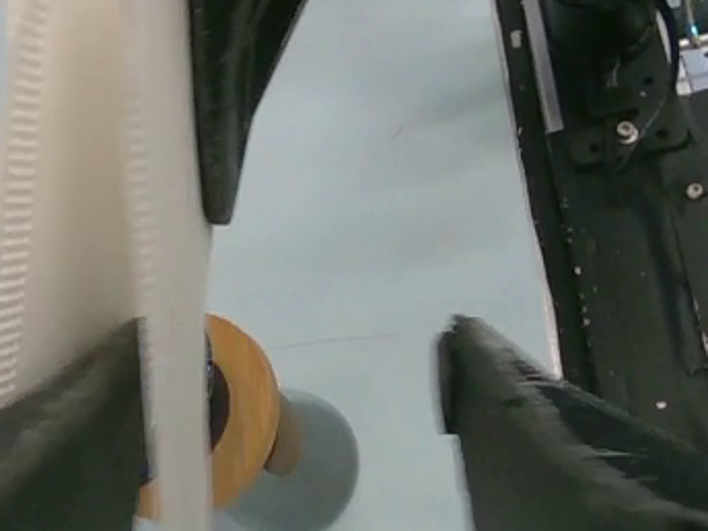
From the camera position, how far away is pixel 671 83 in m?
0.501

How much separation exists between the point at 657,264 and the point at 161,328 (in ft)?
1.297

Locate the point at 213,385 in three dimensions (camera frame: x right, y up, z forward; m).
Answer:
(-0.065, -0.055, 0.366)

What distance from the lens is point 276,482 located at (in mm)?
498

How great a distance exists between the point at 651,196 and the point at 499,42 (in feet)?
0.537

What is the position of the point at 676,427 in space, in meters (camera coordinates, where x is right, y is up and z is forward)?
(0.172, -0.086, 0.440)

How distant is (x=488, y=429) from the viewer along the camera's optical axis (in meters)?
0.120

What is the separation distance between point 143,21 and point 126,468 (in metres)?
0.075

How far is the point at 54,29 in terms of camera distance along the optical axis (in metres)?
0.113

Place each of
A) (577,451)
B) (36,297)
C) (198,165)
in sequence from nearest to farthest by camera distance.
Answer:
(577,451)
(36,297)
(198,165)

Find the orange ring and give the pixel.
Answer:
[223,410]

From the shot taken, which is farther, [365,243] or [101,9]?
[365,243]

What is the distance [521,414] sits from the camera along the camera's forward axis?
101 millimetres

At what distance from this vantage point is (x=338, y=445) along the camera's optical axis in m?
0.496

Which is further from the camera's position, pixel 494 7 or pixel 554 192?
pixel 494 7

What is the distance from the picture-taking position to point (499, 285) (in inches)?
19.91

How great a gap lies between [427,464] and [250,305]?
0.166 meters

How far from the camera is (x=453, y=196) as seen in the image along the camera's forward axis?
0.540 meters
